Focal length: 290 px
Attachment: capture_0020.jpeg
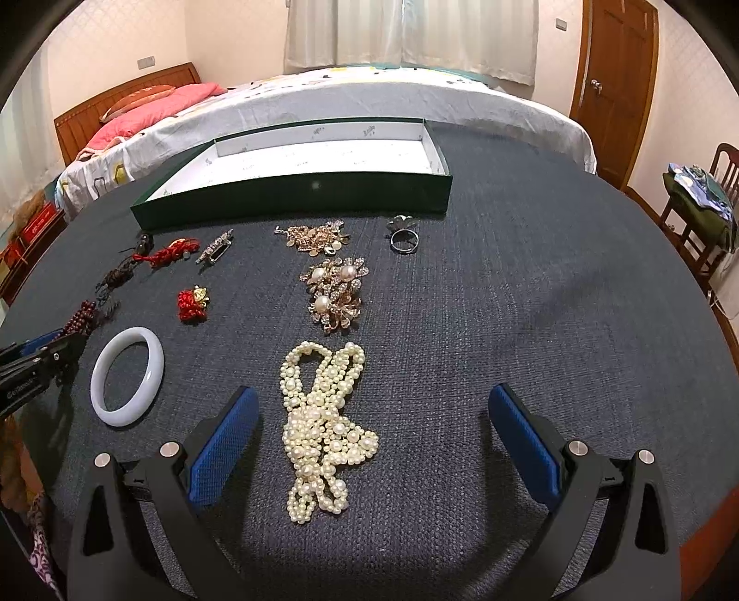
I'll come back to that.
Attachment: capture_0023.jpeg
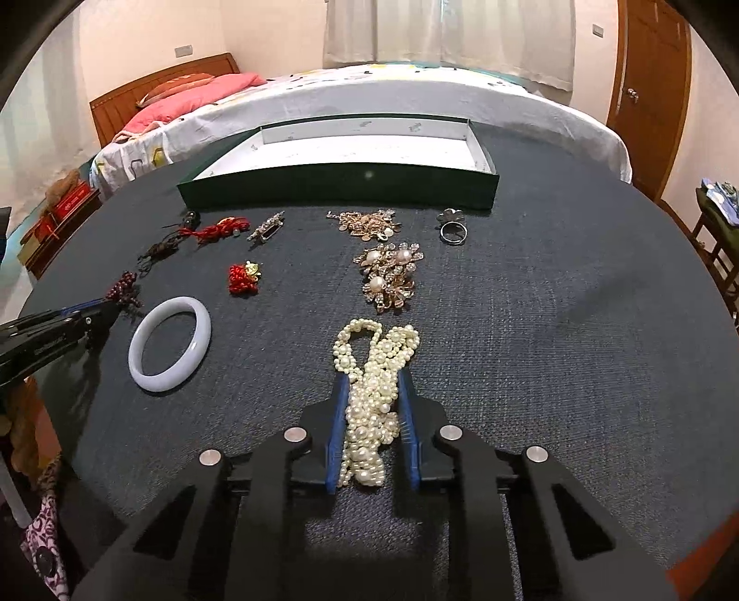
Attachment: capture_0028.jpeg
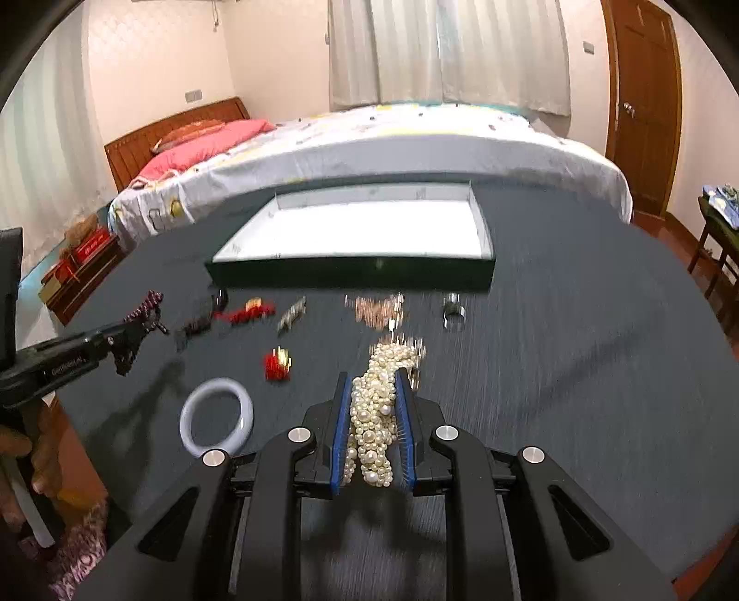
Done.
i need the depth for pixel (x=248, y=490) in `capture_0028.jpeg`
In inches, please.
2.3 in.
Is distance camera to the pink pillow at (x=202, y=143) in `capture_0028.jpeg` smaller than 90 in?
Yes.
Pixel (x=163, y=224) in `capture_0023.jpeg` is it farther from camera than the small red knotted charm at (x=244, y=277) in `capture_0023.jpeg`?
Yes.
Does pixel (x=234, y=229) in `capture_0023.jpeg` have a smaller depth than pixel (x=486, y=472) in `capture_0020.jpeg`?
No.
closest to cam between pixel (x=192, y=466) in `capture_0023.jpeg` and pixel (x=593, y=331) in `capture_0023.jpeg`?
Pixel (x=192, y=466) in `capture_0023.jpeg`.
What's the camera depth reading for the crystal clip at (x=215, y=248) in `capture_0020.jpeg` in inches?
7.4 in.
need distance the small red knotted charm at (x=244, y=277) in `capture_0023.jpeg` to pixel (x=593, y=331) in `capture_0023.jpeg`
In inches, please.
8.8 in.
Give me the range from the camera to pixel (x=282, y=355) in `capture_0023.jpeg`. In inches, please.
5.6 in.
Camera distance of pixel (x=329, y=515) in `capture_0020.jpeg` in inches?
3.6 in.
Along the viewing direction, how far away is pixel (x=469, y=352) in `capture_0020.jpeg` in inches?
5.5 in.
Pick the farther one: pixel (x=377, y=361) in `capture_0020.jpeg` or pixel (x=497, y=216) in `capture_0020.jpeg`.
Pixel (x=497, y=216) in `capture_0020.jpeg`.
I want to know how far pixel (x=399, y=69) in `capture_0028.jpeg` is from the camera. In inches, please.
53.2 in.
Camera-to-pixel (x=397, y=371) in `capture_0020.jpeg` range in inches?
5.3 in.
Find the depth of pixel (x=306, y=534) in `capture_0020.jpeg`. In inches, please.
3.3 in.
